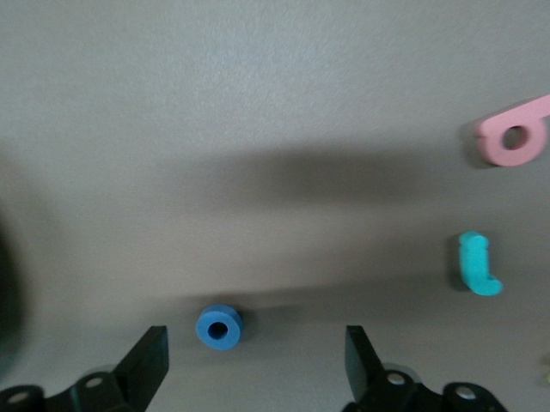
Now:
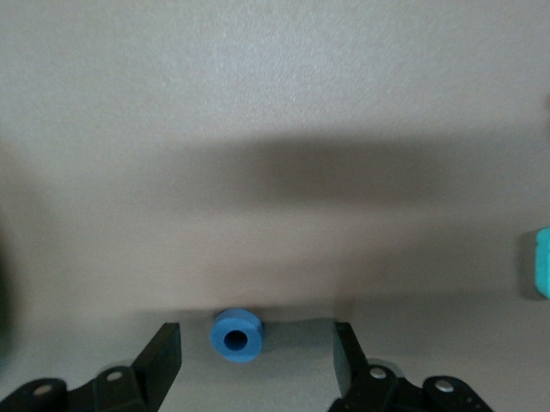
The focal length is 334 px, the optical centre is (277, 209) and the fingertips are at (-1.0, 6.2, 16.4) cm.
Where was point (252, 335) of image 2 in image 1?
[232, 325]
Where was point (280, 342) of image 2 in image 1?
[256, 331]
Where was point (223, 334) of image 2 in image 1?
[207, 326]
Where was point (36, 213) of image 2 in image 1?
[46, 221]
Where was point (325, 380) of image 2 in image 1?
[296, 363]
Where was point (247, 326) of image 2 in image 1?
[228, 318]
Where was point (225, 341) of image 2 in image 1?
[209, 331]
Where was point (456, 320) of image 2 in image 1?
[400, 308]
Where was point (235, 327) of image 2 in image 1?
[216, 319]
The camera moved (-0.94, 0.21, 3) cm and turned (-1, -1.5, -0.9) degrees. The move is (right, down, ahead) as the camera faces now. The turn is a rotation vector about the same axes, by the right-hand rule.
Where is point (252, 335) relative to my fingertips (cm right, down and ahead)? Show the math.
In image 1: (232, 325)
Lens distortion: small
With the camera's turn undone = (232, 325) rotated by (1, 1.5, 0.9) degrees = (239, 317)
Disparity in y = 317 − 335 = -18 px
Pixels from centre = 317 − 209 = 108 px
Depth = (focal length × move down − pixels from centre × move ahead) ÷ disparity = (334 × 0.21 − 108 × 3) ÷ (-18) = (70.14 − 324) ÷ (-18) = -253.86 ÷ (-18) = 14.1 cm
Right of the camera = (x − centre x) × depth ÷ focal length = (252 − 277) × 14.1 ÷ 334 = -1.1 cm
Down from the camera = (y − centre y) × depth ÷ focal length = (335 − 209) × 14.1 ÷ 334 = 5.3 cm
From the fingertips = (right, down, depth) − fingertips = (-1.1, 5.3, 14.1) − (-1.0, 6.2, 16.4) = (-0.1, -0.9, -2.3) cm
Between the fingers? maybe
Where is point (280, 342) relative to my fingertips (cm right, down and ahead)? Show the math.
In image 1: (256, 331)
Lens distortion: small
With the camera's turn undone = (256, 331) rotated by (1, 1.5, 0.9) degrees = (263, 324)
Disparity in y = 324 − 342 = -18 px
Pixels from centre = 324 − 209 = 115 px
Depth = (focal length × move down − pixels from centre × move ahead) ÷ disparity = (334 × 0.21 − 115 × 3) ÷ (-18) = (70.14 − 345) ÷ (-18) = -274.86 ÷ (-18) = 15.3 cm
Right of the camera = (x − centre x) × depth ÷ focal length = (280 − 277) × 15.3 ÷ 334 = 0.1 cm
Down from the camera = (y − centre y) × depth ÷ focal length = (342 − 209) × 15.3 ÷ 334 = 6.1 cm
From the fingertips = (right, down, depth) − fingertips = (0.1, 6.1, 15.3) − (-1.0, 6.2, 16.4) = (1.1, -0.1, -1.1) cm
Between the fingers? yes
